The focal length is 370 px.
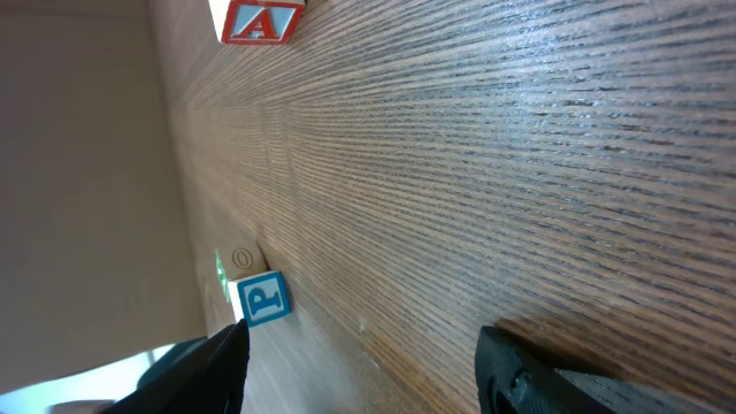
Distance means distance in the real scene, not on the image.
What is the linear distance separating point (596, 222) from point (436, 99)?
0.047 metres

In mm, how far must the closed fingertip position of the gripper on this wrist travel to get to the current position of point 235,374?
31

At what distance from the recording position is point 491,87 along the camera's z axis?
79 millimetres

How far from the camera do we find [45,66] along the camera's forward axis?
59.5 centimetres

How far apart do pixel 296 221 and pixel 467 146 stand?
127 mm

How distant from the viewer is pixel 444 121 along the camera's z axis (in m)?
0.092

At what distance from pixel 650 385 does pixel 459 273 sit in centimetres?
4.5

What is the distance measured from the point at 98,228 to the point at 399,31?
0.743 m

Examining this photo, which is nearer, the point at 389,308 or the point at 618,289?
the point at 618,289

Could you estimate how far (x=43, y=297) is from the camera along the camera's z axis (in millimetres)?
630

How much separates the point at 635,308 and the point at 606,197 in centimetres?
2.0

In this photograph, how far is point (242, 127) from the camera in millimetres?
253

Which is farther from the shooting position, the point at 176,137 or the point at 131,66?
the point at 131,66

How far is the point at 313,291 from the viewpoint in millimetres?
197

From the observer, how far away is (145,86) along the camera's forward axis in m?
0.663

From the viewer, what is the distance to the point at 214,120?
0.327 meters

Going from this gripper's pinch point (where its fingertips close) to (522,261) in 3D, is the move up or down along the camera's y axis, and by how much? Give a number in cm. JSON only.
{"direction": "up", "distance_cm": 2.3}

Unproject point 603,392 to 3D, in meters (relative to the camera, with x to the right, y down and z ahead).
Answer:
(0.046, 0.036, 0.071)

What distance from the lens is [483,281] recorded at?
3.62 inches

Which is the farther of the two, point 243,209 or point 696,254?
point 243,209

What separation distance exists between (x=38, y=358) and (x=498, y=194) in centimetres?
85.5

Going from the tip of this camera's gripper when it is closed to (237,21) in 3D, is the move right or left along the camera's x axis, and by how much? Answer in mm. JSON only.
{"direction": "left", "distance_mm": 49}

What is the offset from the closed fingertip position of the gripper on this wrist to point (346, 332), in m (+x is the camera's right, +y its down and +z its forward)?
(-0.008, 0.023, 0.075)

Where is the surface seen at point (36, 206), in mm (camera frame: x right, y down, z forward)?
(-543, 0, 611)

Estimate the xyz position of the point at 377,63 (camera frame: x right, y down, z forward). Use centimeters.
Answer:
(0.4, -4.2, 11.1)

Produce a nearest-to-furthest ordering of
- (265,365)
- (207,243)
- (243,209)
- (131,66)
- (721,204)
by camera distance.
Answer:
(721,204)
(243,209)
(265,365)
(207,243)
(131,66)

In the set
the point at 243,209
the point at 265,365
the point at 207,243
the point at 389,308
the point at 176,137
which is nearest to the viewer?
the point at 389,308
